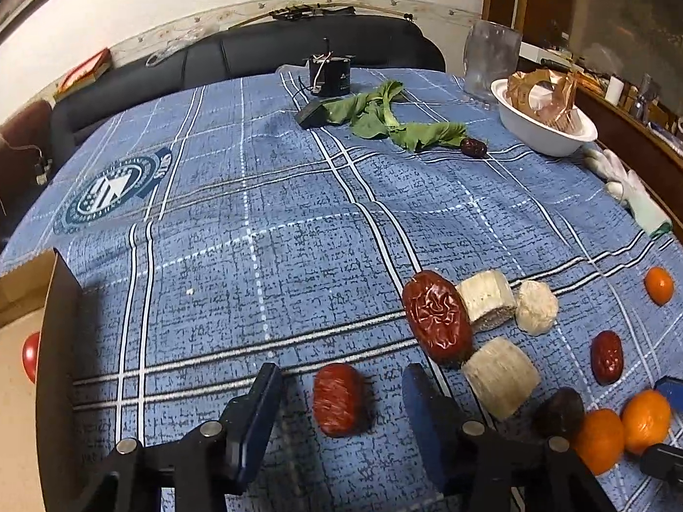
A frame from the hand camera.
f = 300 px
To fit around the wrinkled red date seen at (434,306), the fingers should spread 25 mm.
The range from the camera to the wrinkled red date seen at (434,306) is 124 mm.
